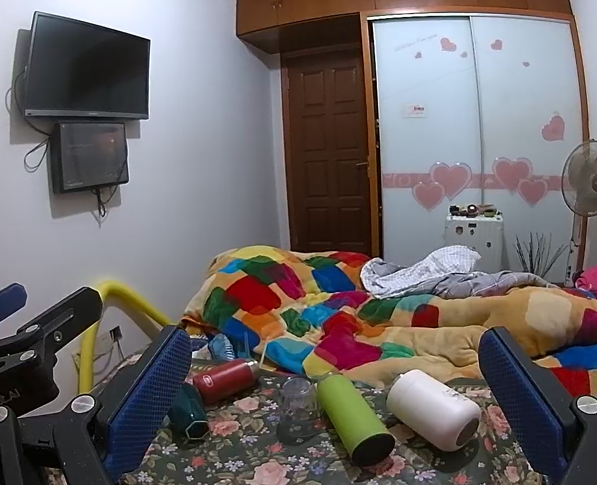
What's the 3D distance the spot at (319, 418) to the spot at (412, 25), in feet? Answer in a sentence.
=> The spot at (319, 418) and the spot at (412, 25) sit about 7.9 ft from each other.
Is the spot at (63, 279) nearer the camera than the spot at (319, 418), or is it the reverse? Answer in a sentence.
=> Measured from the camera, the closer of the spot at (63, 279) and the spot at (319, 418) is the spot at (319, 418).
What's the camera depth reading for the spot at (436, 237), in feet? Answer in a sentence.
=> The spot at (436, 237) sits 7.4 ft from the camera.
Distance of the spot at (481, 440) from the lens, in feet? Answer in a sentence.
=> The image puts the spot at (481, 440) at a depth of 1.3 ft.
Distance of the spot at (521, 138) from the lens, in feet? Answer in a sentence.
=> Judging by eye, the spot at (521, 138) is 6.1 ft from the camera.
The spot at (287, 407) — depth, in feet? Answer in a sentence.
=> In camera coordinates, the spot at (287, 407) has a depth of 1.6 ft.
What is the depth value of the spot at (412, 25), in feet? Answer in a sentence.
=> The distance from the camera to the spot at (412, 25) is 6.5 ft.
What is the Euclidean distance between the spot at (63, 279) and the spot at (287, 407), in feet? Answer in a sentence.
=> The spot at (287, 407) lies at a distance from the spot at (63, 279) of about 4.0 ft.
